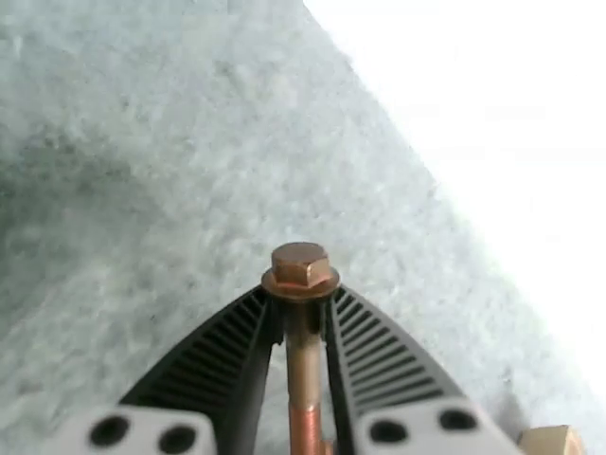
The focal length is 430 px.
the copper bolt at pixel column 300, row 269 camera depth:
12 cm
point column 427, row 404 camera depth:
8 cm
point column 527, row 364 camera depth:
47 cm
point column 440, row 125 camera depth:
43 cm
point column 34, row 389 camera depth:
14 cm
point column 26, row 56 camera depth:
18 cm
